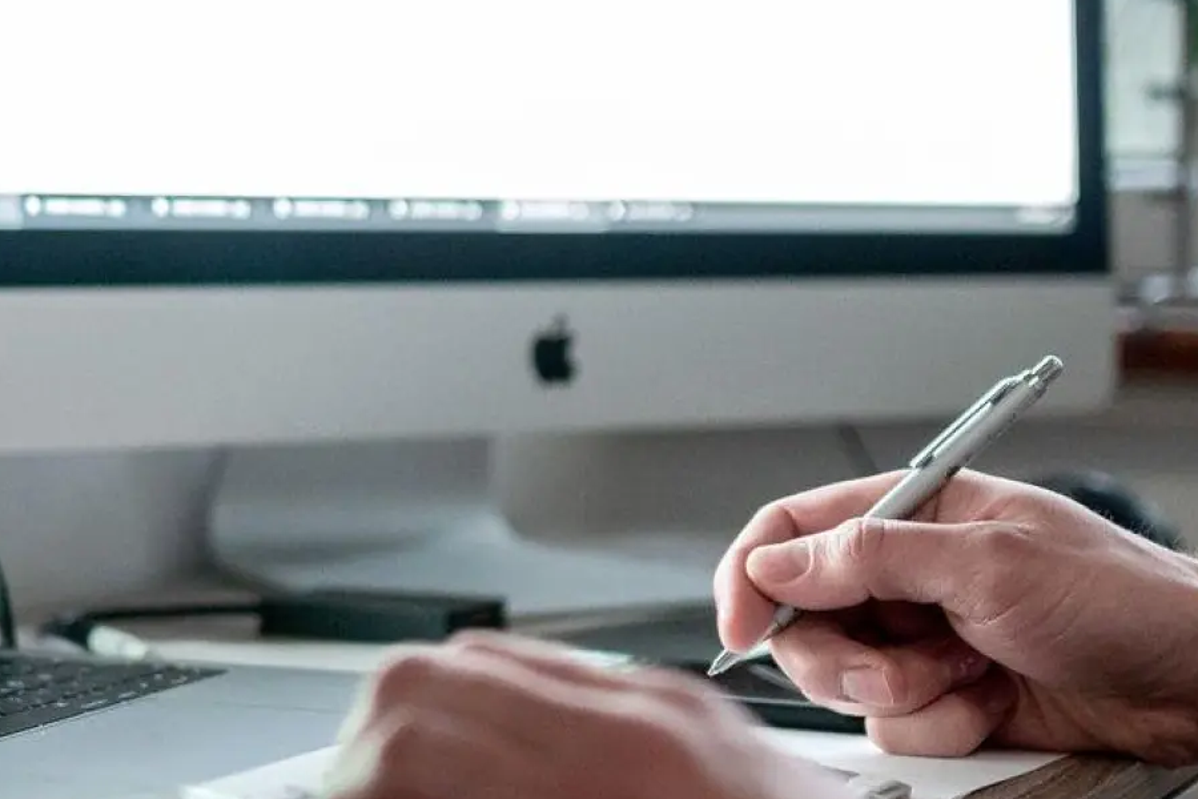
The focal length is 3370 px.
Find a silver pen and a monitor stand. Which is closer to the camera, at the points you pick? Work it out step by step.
Silver pen: at (933, 470), depth: about 105.6 cm
Monitor stand: at (417, 534), depth: about 139.9 cm
Comparison: 105.6 < 139.9
Closer: silver pen
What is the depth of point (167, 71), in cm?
116.9
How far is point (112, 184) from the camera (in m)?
1.16
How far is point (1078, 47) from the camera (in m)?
1.41
